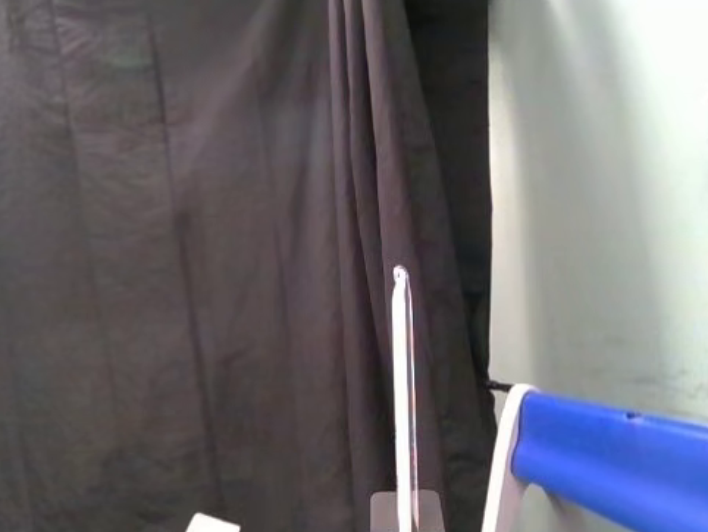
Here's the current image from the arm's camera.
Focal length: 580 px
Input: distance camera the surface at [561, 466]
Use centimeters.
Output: about 41.4 cm
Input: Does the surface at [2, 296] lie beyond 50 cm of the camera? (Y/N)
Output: Y
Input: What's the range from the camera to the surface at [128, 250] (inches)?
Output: about 45.8 in
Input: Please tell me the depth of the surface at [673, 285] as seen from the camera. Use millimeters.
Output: about 815 mm
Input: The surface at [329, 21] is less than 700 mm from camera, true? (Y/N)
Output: N
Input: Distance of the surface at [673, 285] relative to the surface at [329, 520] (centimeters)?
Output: about 72.8 cm
